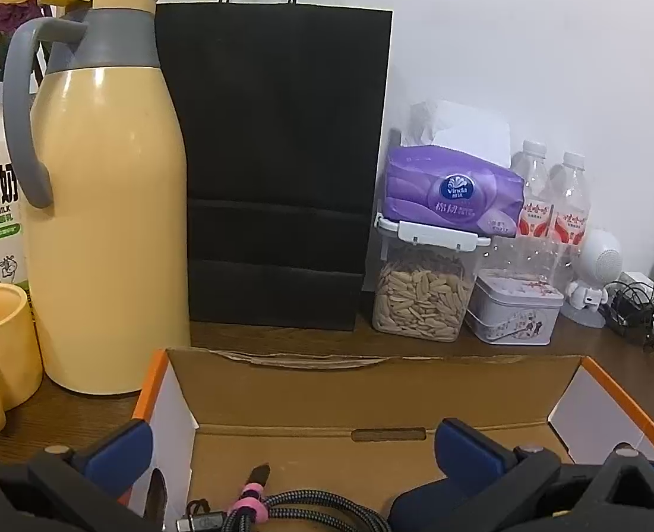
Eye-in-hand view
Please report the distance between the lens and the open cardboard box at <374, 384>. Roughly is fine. About 29 centimeters from the camera.
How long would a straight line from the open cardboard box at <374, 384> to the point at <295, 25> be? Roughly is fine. Around 32 centimeters, point to point.
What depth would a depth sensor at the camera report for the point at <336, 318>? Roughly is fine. The depth is 46 centimeters.
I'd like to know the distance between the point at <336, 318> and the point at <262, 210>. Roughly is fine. About 14 centimeters, straight-line.
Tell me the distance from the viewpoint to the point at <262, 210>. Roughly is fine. 42 centimeters.
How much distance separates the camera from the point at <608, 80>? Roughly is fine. I'd estimate 50 centimeters.
